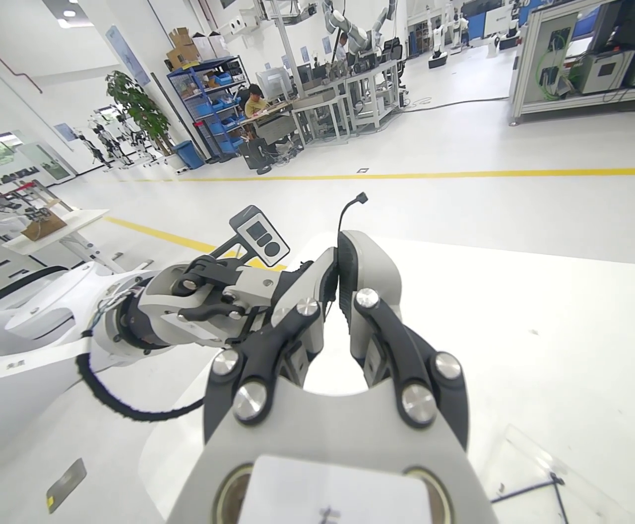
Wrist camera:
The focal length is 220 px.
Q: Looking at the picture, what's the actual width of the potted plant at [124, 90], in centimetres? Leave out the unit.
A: 51.4
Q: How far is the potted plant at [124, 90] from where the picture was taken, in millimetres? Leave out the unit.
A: 4023
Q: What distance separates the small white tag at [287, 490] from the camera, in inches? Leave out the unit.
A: 1.7
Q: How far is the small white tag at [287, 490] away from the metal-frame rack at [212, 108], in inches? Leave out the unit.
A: 218.5
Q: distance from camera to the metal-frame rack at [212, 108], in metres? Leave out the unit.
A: 4.273
